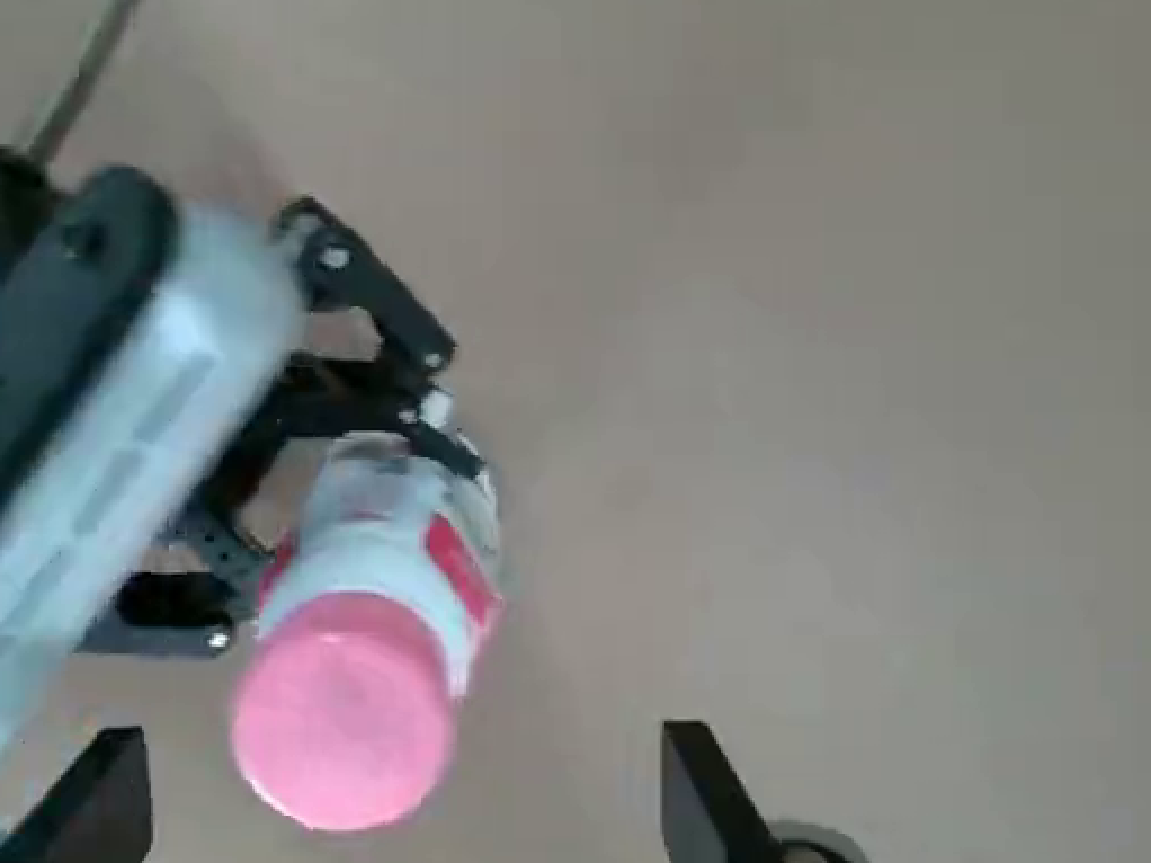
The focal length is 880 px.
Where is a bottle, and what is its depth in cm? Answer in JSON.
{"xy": [379, 600], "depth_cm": 16.5}
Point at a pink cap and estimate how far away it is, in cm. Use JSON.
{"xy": [345, 706], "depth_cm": 15.1}
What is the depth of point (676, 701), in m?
0.36
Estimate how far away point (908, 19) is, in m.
0.33
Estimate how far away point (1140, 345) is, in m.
0.35
